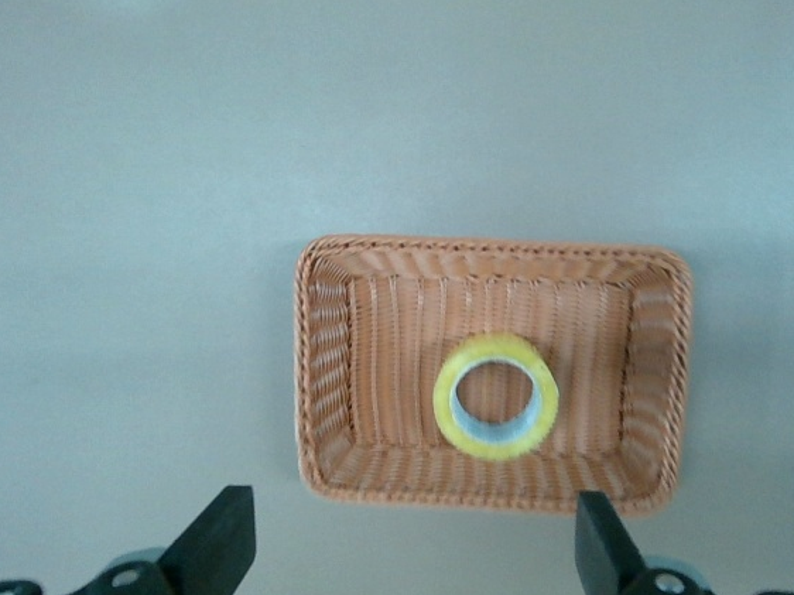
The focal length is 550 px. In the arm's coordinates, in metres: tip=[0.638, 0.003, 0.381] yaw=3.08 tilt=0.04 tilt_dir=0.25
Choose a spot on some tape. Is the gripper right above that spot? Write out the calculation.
Tape: at (479, 438)
Going straight down, the gripper lands at: (455, 338)
Gap right in the image ≈ 0.022 m
Gap up in the image ≈ -0.089 m
Image right, in the arm's axes = (cos(yaw), sin(yaw)) = (cos(3.08), sin(3.08)) = (-0.998, 0.062)
Image up, in the arm's axes = (-sin(yaw), cos(yaw)) = (-0.062, -0.998)
Move = gap right × image right + gap up × image up = 0.022 × (-0.998, 0.062) + (-0.089) × (-0.062, -0.998) = (-0.016, 0.090) m
Target = tip + move = (0.638, 0.003) + (-0.016, 0.090) = (0.622, 0.093) m
Distance to move = √((-0.016)² + 0.090²) = 0.091 m
Lined up (within 0.02 m)? 0.091 ≥ 0.02, so no
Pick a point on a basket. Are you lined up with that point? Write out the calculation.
Basket: at (384, 304)
Going straight down, the gripper lands at: (455, 338)
Gap right in the image ≈ -0.069 m
Gap up in the image ≈ 0.035 m
Image right, in the arm's axes = (cos(yaw), sin(yaw)) = (cos(3.08), sin(3.08)) = (-0.998, 0.062)
Image up, in the arm's axes = (-sin(yaw), cos(yaw)) = (-0.062, -0.998)
Move = gap right × image right + gap up × image up = -0.069 × (-0.998, 0.062) + 0.035 × (-0.062, -0.998) = (0.067, -0.039) m
Target = tip + move = (0.638, 0.003) + (0.067, -0.039) = (0.705, -0.036) m
Distance to move = √(0.067² + (-0.039)²) = 0.078 m
Lined up (within 0.02 m)? 0.078 ≥ 0.02, so no
